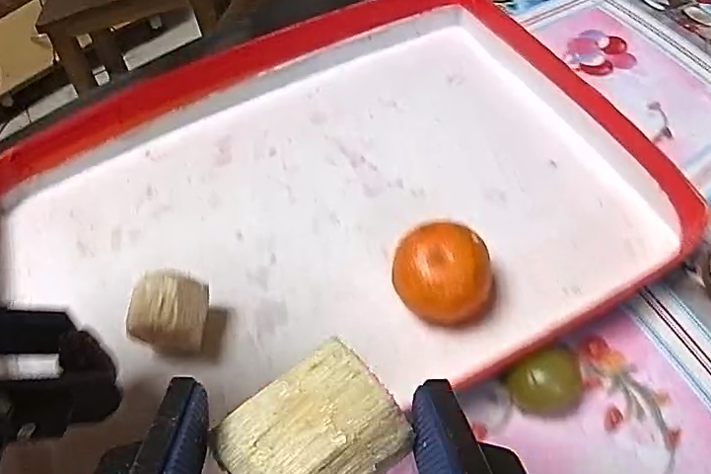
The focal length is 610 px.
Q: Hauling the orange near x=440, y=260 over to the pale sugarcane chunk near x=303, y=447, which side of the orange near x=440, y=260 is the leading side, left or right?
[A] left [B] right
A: [A] left
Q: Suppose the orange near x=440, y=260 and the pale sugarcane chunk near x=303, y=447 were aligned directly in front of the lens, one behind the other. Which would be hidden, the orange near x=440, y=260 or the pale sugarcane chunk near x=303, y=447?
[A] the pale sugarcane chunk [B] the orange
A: [B] the orange
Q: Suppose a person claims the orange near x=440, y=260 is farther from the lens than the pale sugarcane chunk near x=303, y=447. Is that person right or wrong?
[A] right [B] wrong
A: [A] right
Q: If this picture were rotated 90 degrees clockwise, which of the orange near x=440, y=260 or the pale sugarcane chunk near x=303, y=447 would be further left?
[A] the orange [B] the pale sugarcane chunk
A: [B] the pale sugarcane chunk
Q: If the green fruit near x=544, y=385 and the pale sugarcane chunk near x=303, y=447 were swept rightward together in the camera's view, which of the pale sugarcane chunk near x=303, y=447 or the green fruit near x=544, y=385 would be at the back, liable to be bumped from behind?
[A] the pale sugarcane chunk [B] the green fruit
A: [A] the pale sugarcane chunk
